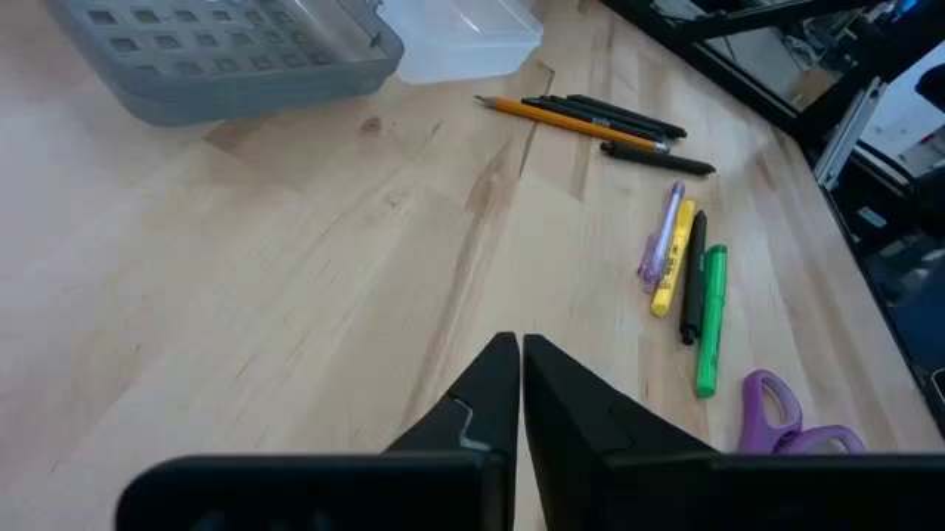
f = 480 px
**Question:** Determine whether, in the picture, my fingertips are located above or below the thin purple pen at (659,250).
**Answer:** In the picture, the fingertips are below the thin purple pen at (659,250).

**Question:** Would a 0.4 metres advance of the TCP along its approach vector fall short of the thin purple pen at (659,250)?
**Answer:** no

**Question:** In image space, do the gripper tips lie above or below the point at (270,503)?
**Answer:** In the picture, the gripper tips are above the point at (270,503).

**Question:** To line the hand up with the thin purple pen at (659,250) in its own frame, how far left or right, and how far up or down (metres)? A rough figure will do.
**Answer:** It's 0.10 metres right and 0.03 metres down.

